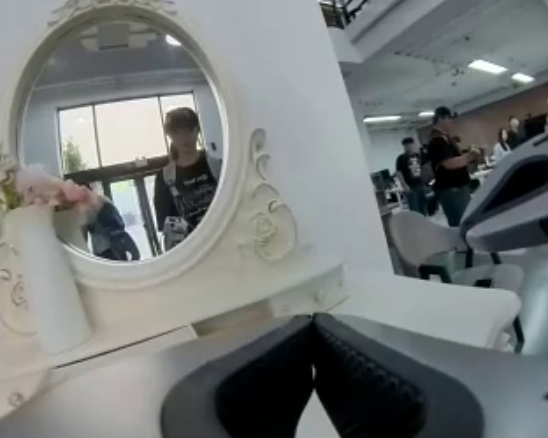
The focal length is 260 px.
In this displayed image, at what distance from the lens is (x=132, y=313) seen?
0.490 meters

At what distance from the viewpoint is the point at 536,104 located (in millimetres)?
3225

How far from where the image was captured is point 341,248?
27.57 inches

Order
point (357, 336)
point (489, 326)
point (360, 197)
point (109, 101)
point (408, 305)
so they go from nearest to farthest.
point (357, 336), point (489, 326), point (408, 305), point (109, 101), point (360, 197)

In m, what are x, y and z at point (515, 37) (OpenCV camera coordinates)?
(3.577, -2.711, 2.449)

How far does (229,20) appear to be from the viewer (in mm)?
592

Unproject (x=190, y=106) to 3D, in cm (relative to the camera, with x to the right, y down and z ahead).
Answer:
(-19.8, -25.6, 57.7)

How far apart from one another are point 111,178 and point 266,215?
0.339 meters

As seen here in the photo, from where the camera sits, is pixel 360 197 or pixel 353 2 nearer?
pixel 360 197

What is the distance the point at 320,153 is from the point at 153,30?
20.88 inches

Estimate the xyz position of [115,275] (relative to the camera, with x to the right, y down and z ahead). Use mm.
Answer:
(-303, 110, 477)

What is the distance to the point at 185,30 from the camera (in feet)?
1.730

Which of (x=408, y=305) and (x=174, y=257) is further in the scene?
(x=174, y=257)

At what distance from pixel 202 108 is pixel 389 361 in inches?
24.76

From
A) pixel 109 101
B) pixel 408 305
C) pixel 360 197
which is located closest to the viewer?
pixel 408 305

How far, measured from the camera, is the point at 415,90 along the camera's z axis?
386.4 centimetres

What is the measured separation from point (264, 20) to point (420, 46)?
3.404 meters

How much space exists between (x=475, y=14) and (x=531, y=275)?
2.890m

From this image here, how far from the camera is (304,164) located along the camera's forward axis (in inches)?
26.36

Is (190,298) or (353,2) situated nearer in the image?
(190,298)

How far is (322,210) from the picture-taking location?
0.683 meters

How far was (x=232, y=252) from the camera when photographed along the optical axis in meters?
0.570

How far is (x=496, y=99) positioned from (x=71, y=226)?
6.242m
